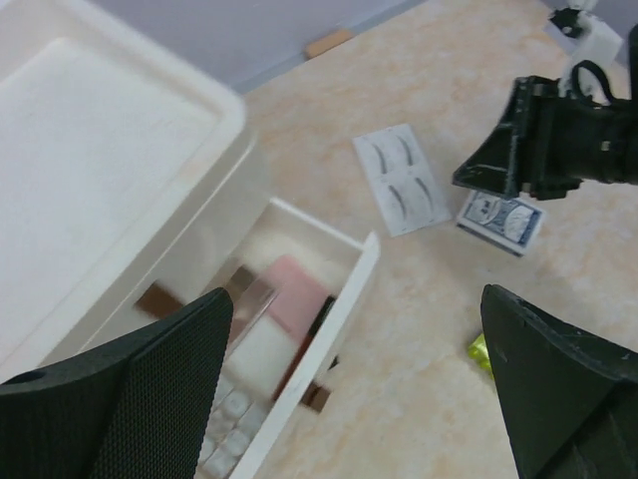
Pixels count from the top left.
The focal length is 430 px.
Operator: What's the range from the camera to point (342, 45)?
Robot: approx. 0.646 metres
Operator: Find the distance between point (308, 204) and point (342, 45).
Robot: approx. 0.274 metres
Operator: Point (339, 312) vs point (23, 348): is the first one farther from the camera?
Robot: yes
